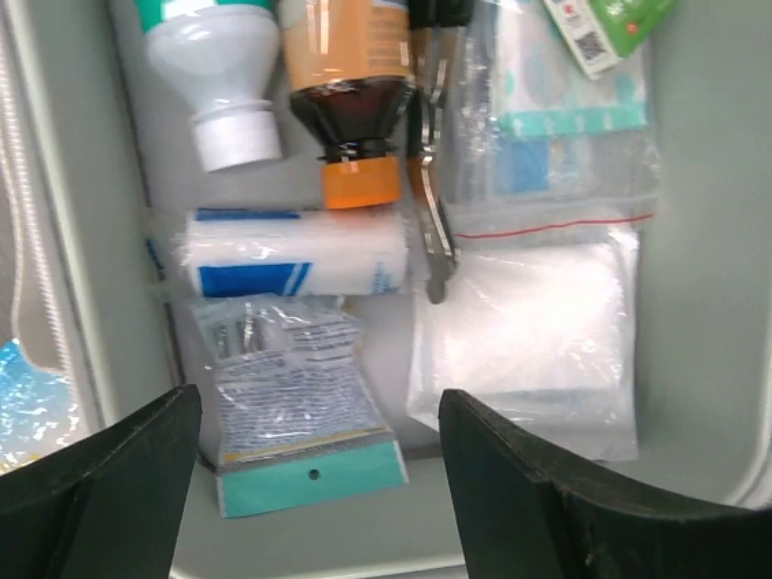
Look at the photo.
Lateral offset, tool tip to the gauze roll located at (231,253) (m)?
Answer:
0.032 meters left.
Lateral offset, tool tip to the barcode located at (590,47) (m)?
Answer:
0.092 meters right.
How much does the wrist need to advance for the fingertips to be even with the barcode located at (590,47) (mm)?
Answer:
Approx. 110 millimeters.
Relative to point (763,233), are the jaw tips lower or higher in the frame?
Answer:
In the frame, the jaw tips appear lower than point (763,233).
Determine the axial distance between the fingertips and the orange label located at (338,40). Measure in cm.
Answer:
Looks like 9.8 centimeters.
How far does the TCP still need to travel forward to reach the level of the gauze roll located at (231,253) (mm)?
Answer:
Approximately 65 millimeters.
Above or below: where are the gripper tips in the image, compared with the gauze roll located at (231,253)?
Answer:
In the image, the gripper tips are below the gauze roll located at (231,253).
